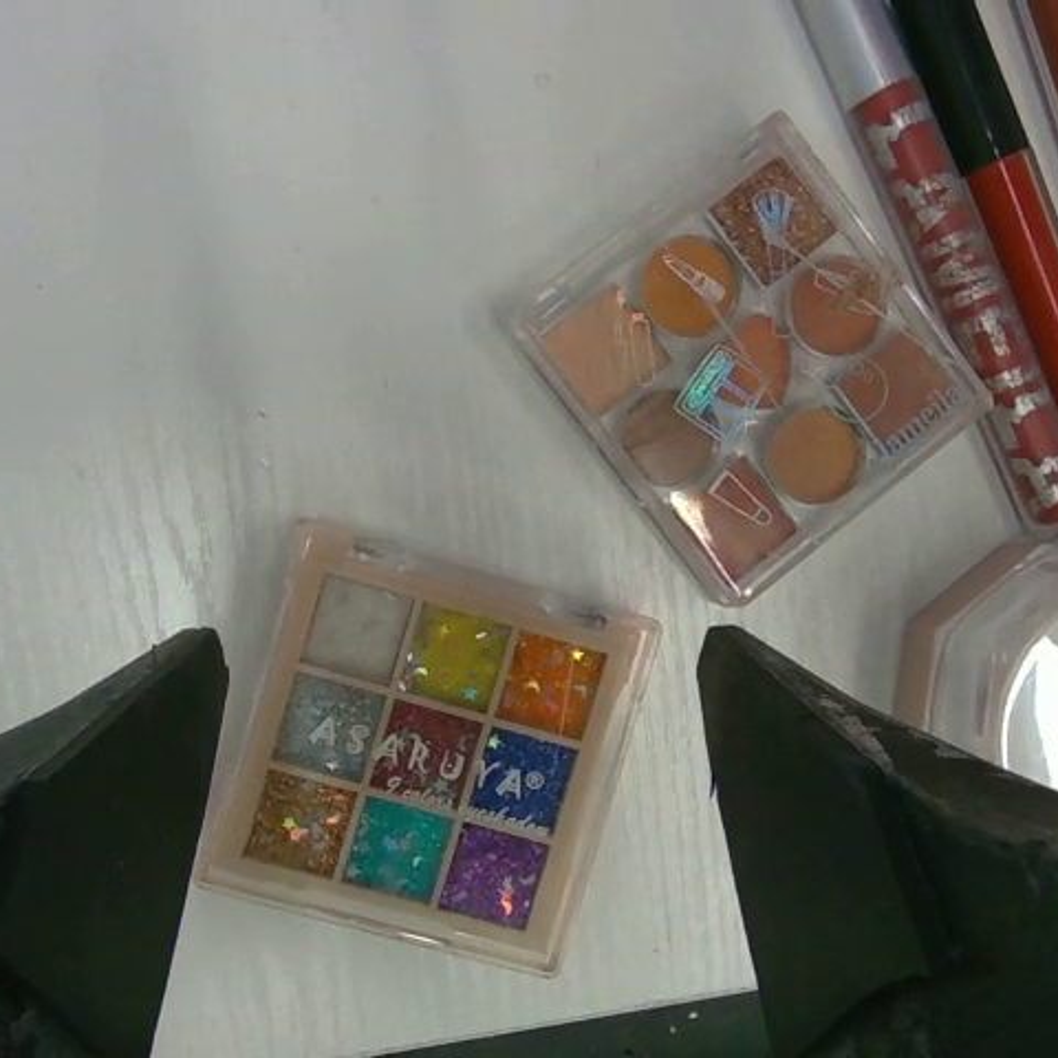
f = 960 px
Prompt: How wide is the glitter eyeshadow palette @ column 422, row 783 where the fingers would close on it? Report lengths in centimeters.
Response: 6.8 centimeters

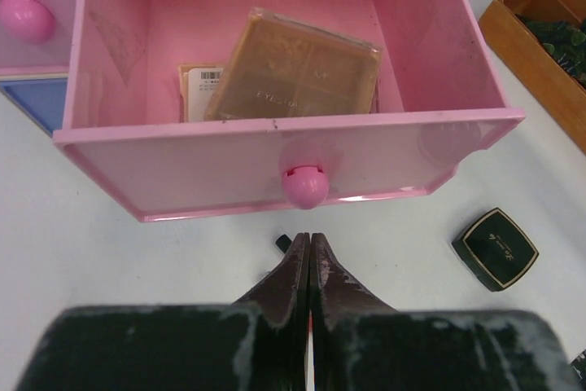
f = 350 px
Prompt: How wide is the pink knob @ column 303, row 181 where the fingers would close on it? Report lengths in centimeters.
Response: 1.8 centimeters

